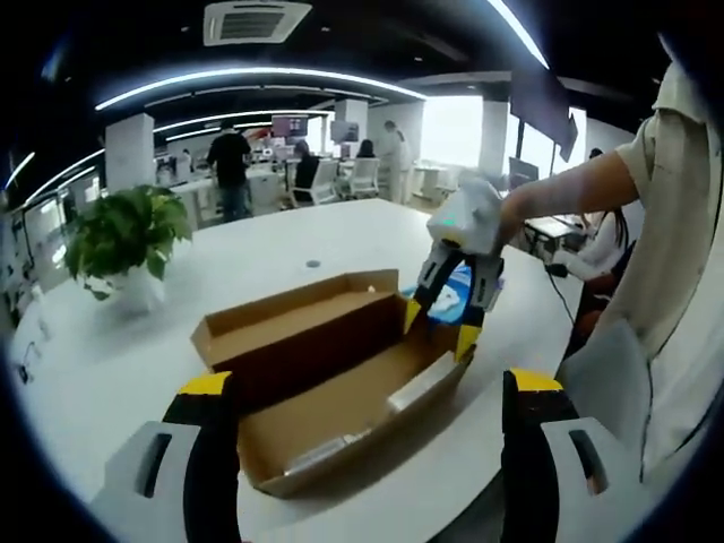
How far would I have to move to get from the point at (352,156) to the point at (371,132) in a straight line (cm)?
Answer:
Somewhere around 294.8 centimeters.
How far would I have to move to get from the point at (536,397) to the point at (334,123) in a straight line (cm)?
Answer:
Somewhere around 395.7 centimeters.
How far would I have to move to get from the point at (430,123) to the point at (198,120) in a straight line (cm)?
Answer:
Somewhere around 582.2 centimeters.
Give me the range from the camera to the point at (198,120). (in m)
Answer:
Approximately 3.957 meters.
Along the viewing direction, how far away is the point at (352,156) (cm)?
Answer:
About 371.9 centimeters from the camera.
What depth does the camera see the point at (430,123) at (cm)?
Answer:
477.5 centimeters or so.
